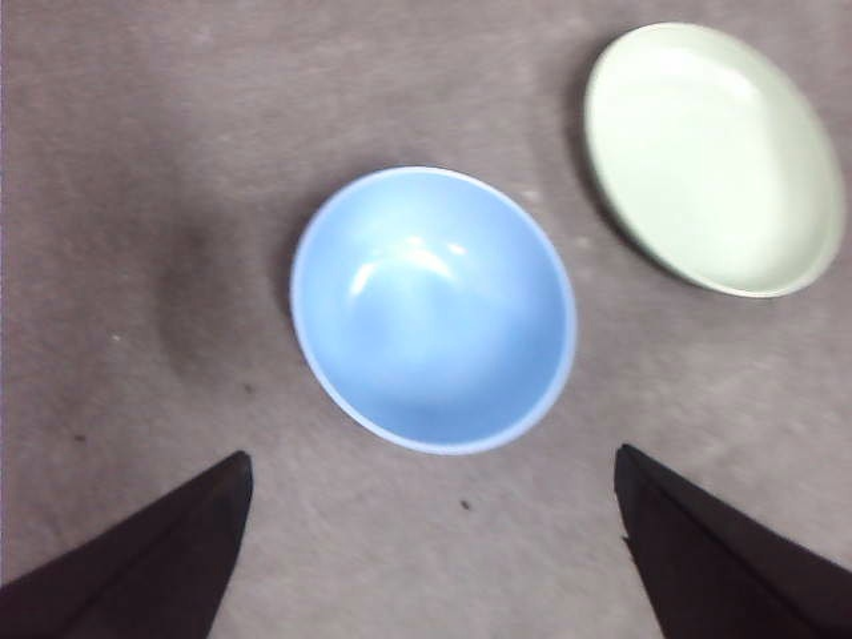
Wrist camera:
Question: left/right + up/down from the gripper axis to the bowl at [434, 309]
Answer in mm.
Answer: left 2mm; down 38mm

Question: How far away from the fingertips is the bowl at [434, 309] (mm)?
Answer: 208mm

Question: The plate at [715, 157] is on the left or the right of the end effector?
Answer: right

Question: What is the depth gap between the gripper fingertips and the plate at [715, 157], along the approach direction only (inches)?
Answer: 13.3in

